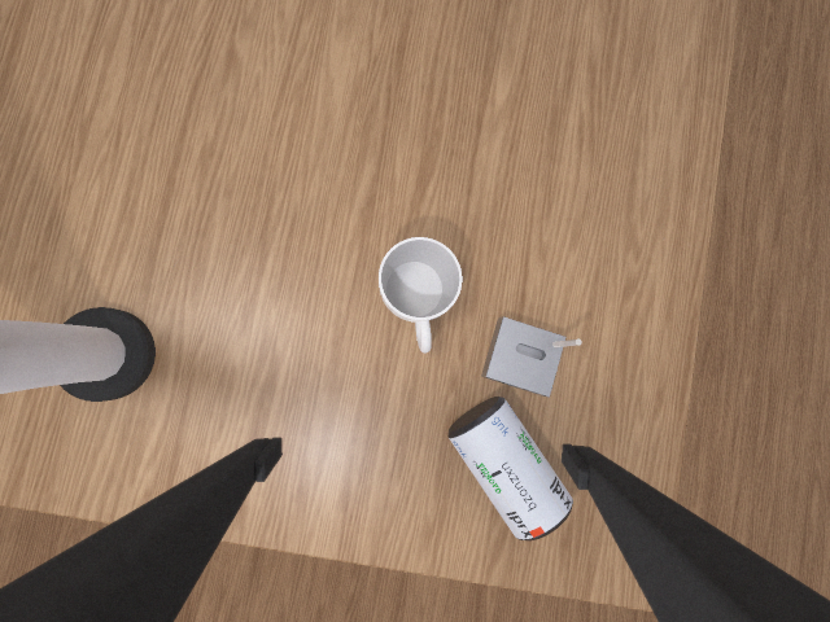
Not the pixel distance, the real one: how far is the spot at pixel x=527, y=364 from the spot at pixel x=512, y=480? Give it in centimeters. About 11 cm
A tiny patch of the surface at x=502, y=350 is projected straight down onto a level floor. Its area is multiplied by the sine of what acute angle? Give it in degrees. About 89°
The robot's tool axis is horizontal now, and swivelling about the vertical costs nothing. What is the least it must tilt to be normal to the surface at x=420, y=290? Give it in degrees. About 90°
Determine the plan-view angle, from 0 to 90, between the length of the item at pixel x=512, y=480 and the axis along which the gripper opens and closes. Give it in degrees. About 55°
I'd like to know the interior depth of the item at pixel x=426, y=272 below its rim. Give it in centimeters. About 7 cm
